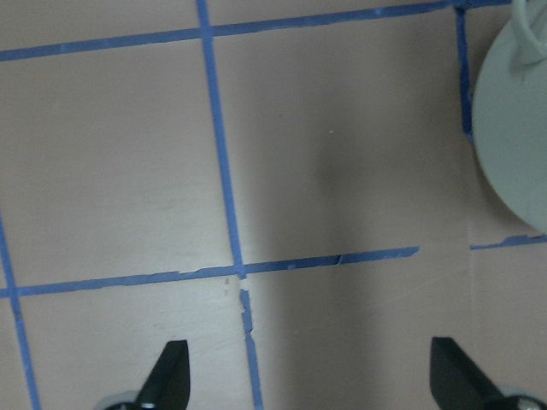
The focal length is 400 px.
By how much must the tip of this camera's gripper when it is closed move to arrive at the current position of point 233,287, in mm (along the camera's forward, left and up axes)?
(246, 56, -25)

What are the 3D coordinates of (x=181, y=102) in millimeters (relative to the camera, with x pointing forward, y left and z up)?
(385, 91, 101)

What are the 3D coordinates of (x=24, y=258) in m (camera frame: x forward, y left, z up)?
(0.403, 0.256, -0.053)

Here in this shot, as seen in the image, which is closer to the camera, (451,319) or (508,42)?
(508,42)

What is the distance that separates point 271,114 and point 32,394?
387 mm

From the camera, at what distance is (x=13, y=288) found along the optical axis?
1.333ft

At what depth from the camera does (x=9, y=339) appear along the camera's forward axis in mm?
412

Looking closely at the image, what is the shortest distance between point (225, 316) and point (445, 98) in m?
0.310

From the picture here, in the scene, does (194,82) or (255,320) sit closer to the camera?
(194,82)

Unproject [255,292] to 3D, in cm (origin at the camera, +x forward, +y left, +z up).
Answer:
(40.7, 2.0, -8.8)

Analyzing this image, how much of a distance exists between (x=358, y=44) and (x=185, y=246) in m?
0.260

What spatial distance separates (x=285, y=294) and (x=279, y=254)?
4.2cm

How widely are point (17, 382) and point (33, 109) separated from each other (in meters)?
0.286

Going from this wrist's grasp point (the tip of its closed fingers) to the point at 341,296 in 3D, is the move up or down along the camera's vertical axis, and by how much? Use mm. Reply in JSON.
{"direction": "down", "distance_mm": 35}

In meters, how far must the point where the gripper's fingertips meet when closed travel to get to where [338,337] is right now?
0.270

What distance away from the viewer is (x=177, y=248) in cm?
40.2

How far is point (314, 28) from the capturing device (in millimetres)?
378

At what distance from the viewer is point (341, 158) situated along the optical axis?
392 millimetres

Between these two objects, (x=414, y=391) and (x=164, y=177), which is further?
(x=414, y=391)

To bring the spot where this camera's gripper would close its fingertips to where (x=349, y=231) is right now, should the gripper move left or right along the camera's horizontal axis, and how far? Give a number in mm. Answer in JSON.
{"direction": "right", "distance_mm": 62}

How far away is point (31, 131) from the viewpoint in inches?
15.27

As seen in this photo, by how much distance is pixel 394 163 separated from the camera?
0.392 meters

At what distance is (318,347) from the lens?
414 millimetres

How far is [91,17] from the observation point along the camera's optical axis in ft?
1.235

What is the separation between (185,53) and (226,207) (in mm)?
154
